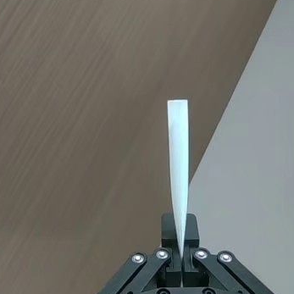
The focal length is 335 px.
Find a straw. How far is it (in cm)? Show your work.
Pixel: (177, 167)
Edge pixels: (177, 99), (177, 242)
Apparent size = 242 - 99 = 143 px
True size: about 6.9 cm
Depth = focal length * true size / apparent size = 335 * 6.9 / 143 = 16.2 cm
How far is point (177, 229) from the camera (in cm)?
16.1
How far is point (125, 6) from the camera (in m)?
0.378
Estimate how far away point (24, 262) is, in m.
0.406
